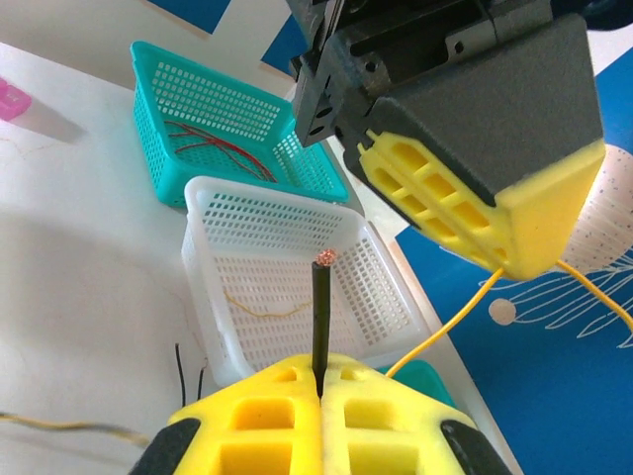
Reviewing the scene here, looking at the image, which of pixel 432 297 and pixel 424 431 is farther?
pixel 432 297

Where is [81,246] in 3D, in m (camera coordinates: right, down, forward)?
(-0.260, 0.010, 0.430)

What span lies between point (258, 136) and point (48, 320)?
535mm

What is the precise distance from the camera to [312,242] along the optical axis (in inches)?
25.88

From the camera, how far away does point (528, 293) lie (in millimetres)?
506

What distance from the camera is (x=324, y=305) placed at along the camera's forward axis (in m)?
0.08

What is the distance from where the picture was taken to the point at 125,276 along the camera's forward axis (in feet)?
1.45

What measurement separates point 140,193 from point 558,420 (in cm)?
60.7

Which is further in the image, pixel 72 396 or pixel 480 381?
pixel 480 381

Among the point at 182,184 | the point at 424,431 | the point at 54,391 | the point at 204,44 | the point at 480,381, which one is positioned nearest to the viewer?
the point at 424,431

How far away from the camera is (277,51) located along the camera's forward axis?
76.0 centimetres

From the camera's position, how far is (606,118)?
46.7 centimetres

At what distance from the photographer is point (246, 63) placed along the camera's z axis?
2.480 ft

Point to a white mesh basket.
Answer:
(255, 191)

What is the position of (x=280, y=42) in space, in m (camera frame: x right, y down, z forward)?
(-0.066, -0.377, 0.745)

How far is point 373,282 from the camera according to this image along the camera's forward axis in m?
0.64

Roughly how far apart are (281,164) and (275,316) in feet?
1.20

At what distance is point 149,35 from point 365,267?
1.753 feet
